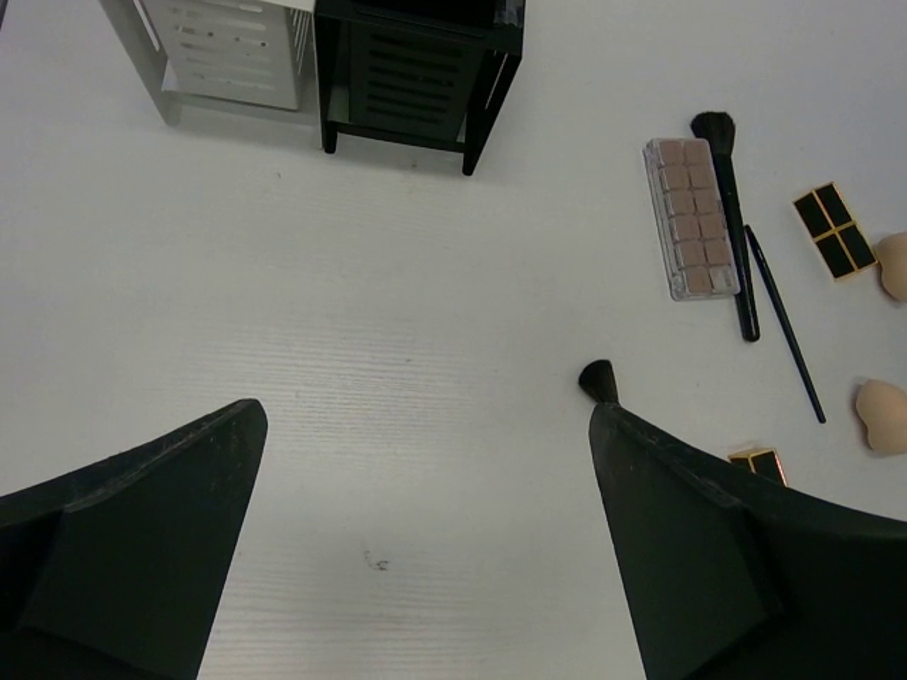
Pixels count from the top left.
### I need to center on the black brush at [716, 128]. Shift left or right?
right

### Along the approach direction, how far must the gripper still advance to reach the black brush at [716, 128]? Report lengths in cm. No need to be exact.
roughly 33 cm

